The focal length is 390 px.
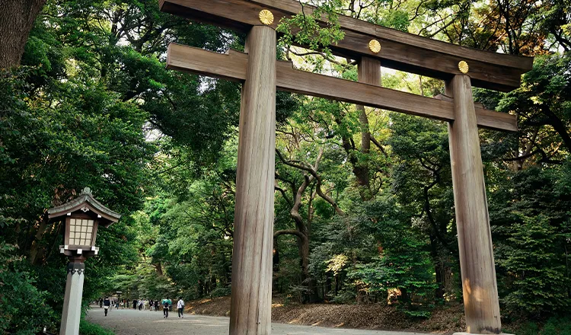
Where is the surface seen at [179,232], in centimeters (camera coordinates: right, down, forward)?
(-640, 392, 2333)

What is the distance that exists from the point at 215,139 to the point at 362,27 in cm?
700

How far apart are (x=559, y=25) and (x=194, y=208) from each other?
18829 mm

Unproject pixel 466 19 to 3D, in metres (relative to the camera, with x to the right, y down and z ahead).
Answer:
(6.81, -5.58, 14.59)

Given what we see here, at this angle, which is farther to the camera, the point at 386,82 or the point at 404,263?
the point at 386,82

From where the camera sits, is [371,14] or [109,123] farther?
[371,14]

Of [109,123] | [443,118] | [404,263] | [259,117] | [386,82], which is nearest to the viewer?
[259,117]

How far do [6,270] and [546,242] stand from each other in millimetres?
12211

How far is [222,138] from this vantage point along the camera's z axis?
12.4 m

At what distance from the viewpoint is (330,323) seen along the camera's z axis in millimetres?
15812

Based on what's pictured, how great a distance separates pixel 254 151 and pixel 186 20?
872cm

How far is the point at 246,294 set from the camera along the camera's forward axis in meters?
4.57

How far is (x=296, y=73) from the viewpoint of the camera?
224 inches

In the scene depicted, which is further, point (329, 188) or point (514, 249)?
point (329, 188)

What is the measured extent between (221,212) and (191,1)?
62.3 feet

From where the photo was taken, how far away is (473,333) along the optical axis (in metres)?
5.91

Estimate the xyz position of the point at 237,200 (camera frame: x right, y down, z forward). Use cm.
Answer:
(-62, 42, 493)

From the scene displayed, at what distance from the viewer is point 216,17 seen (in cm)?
527

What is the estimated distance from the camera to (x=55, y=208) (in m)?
5.10

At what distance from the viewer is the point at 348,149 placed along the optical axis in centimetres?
1850

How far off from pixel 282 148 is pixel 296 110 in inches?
312

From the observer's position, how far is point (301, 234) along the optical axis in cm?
1959

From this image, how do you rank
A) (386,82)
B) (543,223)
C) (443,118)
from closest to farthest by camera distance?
(443,118) < (543,223) < (386,82)
